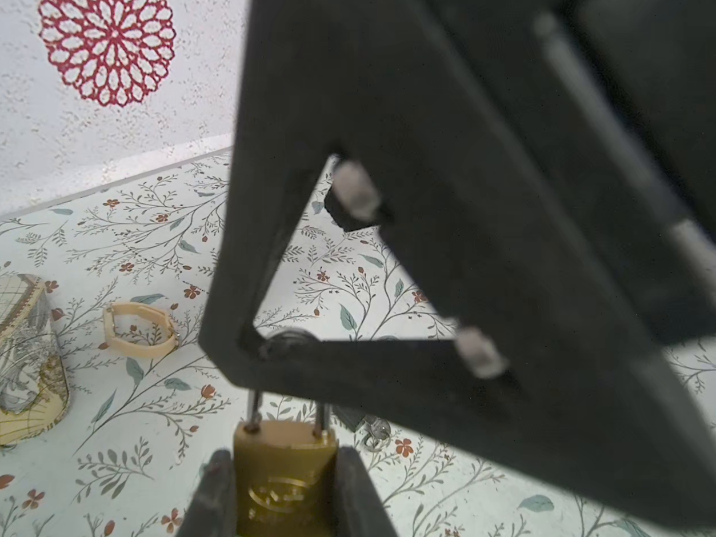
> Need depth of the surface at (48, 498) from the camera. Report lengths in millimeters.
227
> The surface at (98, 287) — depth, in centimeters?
35.2
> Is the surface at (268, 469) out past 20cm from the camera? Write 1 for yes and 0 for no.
0
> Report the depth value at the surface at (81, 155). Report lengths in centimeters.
47.1
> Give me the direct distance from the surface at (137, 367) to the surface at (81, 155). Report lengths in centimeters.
34.5
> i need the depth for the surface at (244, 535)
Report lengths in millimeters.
77
